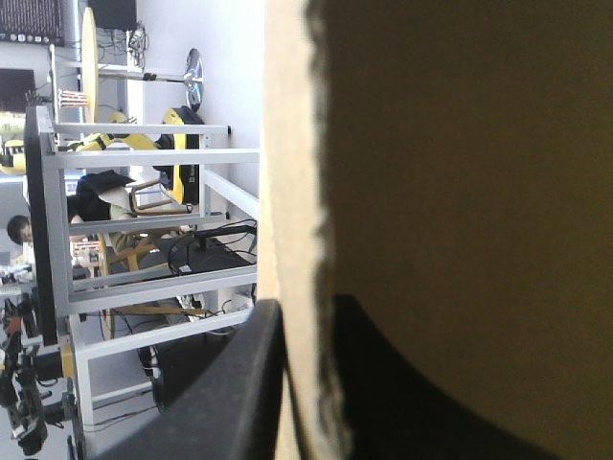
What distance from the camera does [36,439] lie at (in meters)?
1.875

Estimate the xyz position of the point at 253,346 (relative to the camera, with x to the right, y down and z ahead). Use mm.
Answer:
(-9, 27, 91)

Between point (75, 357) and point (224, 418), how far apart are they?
2.081 meters

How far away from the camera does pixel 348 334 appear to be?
95 mm

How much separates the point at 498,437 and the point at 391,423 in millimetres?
14

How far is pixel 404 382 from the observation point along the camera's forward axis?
0.077 meters

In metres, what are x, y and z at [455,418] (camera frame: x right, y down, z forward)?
(0.021, 0.030, 0.067)

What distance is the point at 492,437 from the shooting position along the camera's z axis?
0.061m

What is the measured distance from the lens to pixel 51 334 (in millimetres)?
1799

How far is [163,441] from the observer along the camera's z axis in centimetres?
6.2

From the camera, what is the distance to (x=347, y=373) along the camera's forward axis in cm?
9.0

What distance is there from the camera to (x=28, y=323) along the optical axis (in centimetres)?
186.4

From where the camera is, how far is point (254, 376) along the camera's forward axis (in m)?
0.081

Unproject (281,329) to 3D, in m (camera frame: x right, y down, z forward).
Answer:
(-0.005, 0.027, 0.104)

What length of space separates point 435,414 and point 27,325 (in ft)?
7.035
